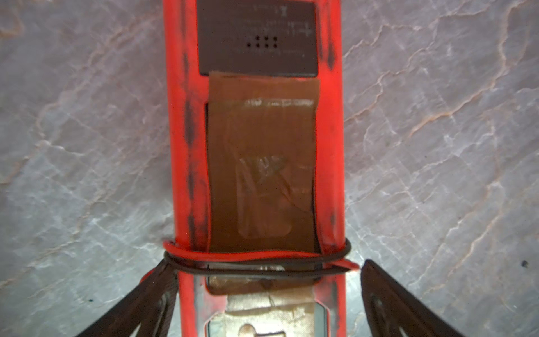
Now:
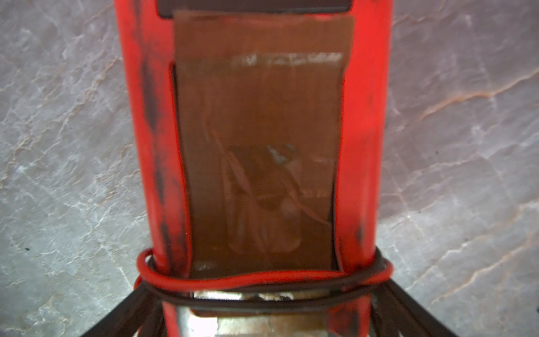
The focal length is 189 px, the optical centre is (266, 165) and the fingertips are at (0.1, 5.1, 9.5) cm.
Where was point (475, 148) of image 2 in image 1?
[449, 150]
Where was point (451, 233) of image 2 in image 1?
[448, 215]
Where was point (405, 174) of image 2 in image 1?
[408, 175]
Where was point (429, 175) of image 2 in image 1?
[424, 174]
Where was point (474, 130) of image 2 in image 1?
[445, 138]
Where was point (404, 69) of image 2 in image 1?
[393, 104]
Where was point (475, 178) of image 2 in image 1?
[454, 171]
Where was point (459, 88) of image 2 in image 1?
[430, 112]
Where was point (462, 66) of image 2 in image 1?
[428, 98]
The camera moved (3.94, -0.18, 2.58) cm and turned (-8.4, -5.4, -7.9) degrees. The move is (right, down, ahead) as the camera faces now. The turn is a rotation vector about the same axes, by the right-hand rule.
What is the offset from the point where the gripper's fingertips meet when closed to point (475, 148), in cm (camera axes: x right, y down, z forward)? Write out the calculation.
Same point in image 1: (449, 150)
Lens distortion: small
With the camera's turn undone = (449, 150) rotated by (8.4, 5.4, 7.9) degrees = (492, 149)
Disparity in x = 492 − 475 = 17 px
Pixels from centre = 492 − 266 = 226 px
Depth = (focal length × move right − pixels from centre × move ahead) ÷ disparity = (189 × 3.94 − 226 × 2.58) ÷ 17 = (744.66 − 583.08) ÷ 17 = 161.58 ÷ 17 = 9.5 cm
Right of the camera = (x − centre x) × depth ÷ focal length = (475 − 266) × 9.5 ÷ 189 = 10.5 cm
Down from the camera = (y − centre y) × depth ÷ focal length = (148 − 165) × 9.5 ÷ 189 = -0.9 cm
From the fingertips = (right, down, depth) − fingertips = (10.5, -0.9, 9.5) − (0.1, 5.1, 9.5) = (10.4, -6.0, 0.0) cm
Would the fingertips close on that exact spot? no
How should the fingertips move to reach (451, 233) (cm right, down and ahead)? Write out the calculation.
Same point in image 1: (448, 215)
Lens distortion: small, but non-square pixels can throw off triangulation
Estimated depth ≈ 10.4 cm
Right of the camera ≈ 10.2 cm
Down from the camera ≈ 3.5 cm
From the fingertips = (right, down, depth) − fingertips = (10.2, 3.5, 10.4) − (0.1, 5.1, 9.5) = (10.1, -1.6, 0.9) cm
Would the fingertips close on that exact spot? no
